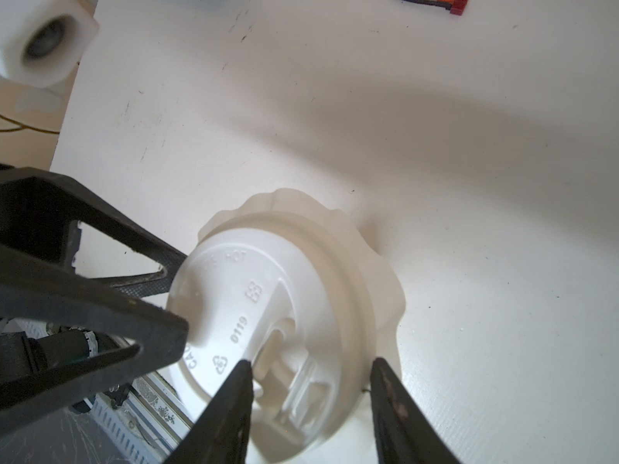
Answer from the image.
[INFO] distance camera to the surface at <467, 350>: 0.237 meters.
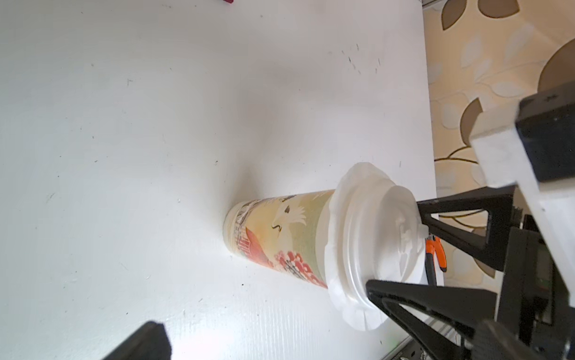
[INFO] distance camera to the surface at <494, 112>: 0.153 meters.
